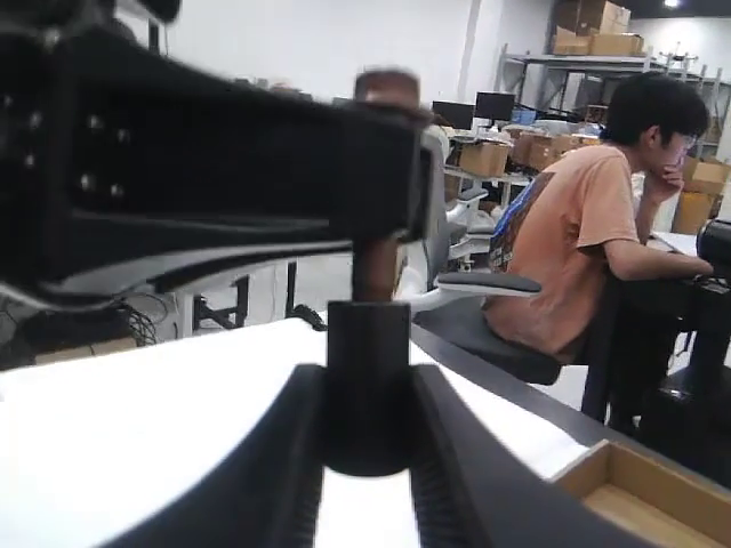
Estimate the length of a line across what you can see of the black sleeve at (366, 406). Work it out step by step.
True size ≈ 3.4 cm
Edge pixels: (364, 476), (371, 303)
Apparent size = √((371 − 364)² + (476 − 303)²) = 173 px
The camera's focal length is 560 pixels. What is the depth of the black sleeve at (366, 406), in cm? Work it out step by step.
Depth = focal length × true size / apparent size = 560 × 3.4 / 173 = 11.0 cm
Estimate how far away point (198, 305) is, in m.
2.676
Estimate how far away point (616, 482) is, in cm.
53.3
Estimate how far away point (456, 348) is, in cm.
80.6
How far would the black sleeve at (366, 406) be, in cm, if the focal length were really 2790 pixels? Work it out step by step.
Depth = focal length × true size / apparent size = 2790 × 3.4 / 173 = 54.8 cm
